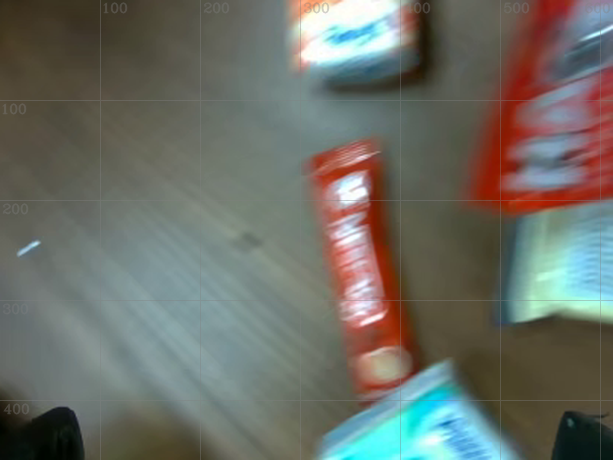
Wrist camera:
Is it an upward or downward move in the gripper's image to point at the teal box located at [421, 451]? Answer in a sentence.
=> To be aimed dead at the teal box located at [421, 451], I should move in my camera view down.
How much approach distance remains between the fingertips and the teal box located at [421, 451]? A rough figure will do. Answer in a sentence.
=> In the pointing direction, the distance still to close between the jaws and the teal box located at [421, 451] is 0.08 meters.
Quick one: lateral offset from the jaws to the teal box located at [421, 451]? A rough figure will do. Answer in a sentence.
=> The side-to-side move that centers the gripper on the teal box located at [421, 451] is 0.04 meters right.
